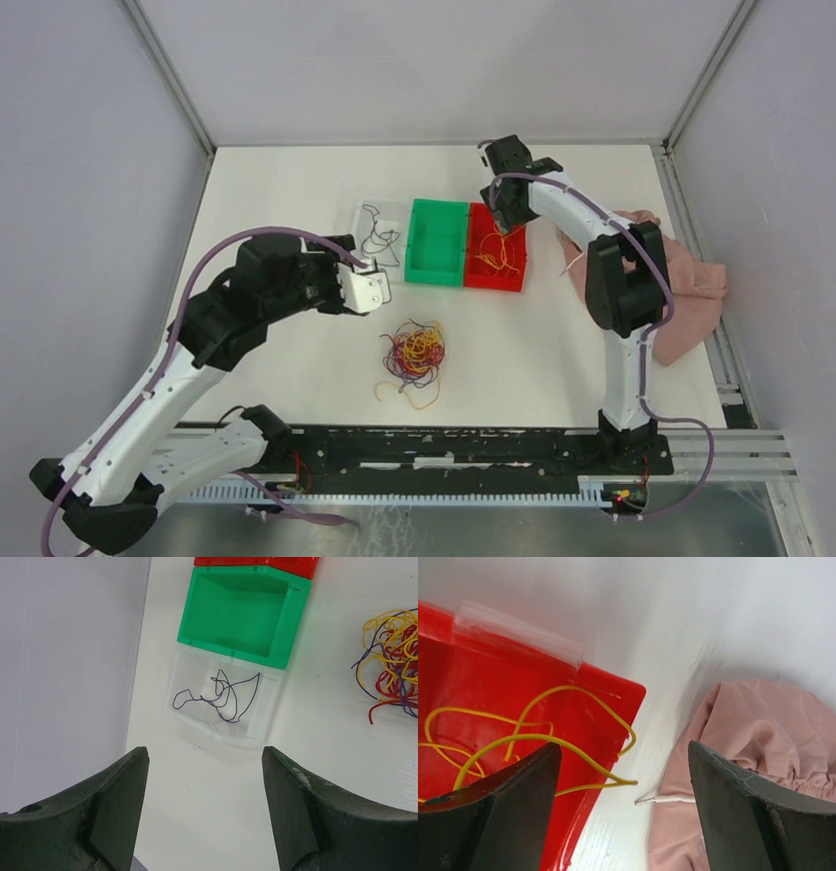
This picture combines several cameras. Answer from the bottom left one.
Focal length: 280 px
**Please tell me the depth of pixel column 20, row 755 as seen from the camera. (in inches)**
22.6 inches

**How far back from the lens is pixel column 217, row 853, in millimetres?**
514 millimetres

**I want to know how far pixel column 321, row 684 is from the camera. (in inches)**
15.2 inches

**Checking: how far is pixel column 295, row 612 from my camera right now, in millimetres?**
378 millimetres

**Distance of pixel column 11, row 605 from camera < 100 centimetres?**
yes

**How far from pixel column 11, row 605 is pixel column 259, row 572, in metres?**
0.451 metres

